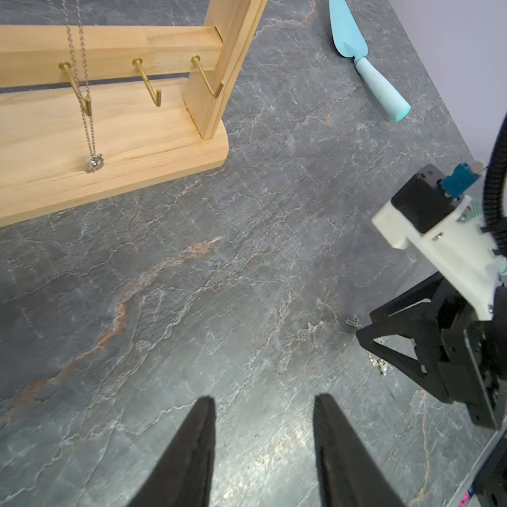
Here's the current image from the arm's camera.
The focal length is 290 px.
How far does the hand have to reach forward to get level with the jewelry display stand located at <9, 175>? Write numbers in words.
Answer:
five inches
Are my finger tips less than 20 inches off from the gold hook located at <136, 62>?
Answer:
yes
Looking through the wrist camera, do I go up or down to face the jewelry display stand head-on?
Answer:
up
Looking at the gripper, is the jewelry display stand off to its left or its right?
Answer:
left
